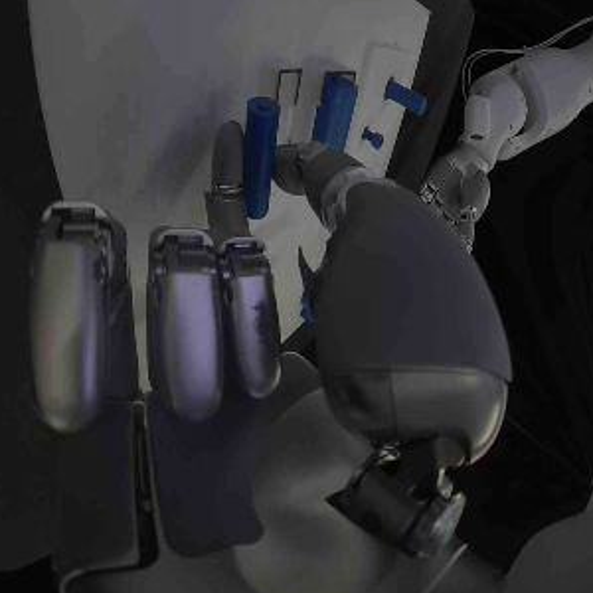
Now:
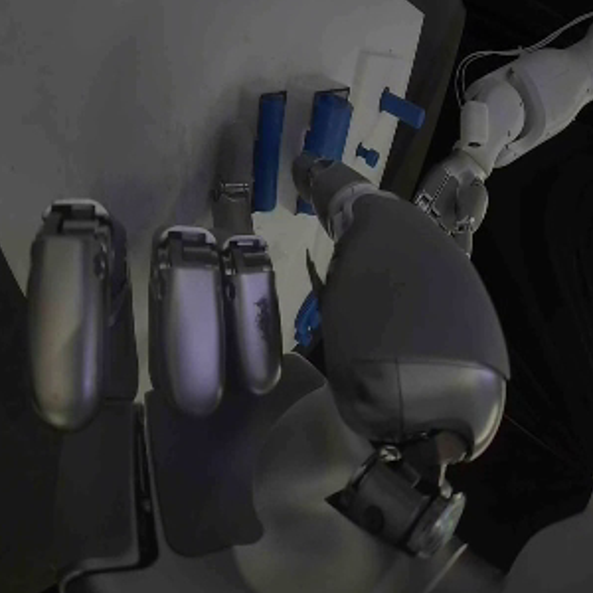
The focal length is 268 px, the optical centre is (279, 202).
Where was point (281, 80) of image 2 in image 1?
[298, 59]
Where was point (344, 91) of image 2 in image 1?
[351, 75]
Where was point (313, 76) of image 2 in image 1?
[325, 59]
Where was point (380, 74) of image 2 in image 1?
[386, 64]
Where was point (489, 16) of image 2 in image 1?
[499, 17]
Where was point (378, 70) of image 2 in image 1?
[384, 60]
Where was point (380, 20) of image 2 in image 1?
[386, 14]
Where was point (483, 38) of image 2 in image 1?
[490, 37]
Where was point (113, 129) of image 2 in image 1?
[157, 89]
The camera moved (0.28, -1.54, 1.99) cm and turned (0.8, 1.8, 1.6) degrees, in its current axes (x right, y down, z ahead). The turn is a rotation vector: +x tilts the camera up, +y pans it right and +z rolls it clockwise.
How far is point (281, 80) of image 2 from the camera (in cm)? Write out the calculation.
Match in image 1: (298, 59)
Lens distortion: too large to triangulate
Estimated depth ≈ 14.4 cm
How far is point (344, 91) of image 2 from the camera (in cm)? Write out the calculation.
Match in image 1: (351, 75)
Lens distortion: too large to triangulate
Estimated depth ≈ 16.2 cm
